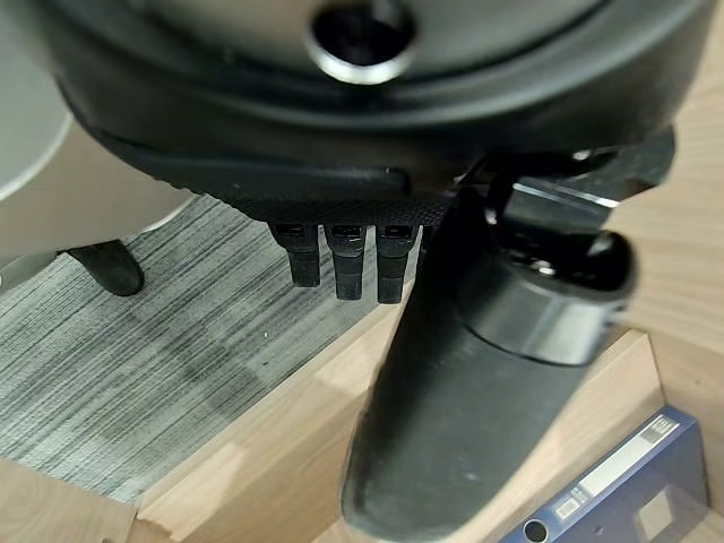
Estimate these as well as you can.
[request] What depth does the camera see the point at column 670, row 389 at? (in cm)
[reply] Approximately 33.0 cm
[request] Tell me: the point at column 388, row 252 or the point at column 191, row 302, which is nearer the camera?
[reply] The point at column 388, row 252
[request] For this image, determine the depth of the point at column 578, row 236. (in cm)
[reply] Approximately 5.6 cm
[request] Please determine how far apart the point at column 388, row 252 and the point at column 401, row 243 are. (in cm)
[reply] Approximately 1.1 cm
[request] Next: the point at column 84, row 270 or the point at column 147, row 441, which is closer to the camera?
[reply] The point at column 84, row 270
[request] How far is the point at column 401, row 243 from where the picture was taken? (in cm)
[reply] Approximately 14.4 cm
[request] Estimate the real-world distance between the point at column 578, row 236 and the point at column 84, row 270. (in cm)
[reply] Approximately 69.8 cm
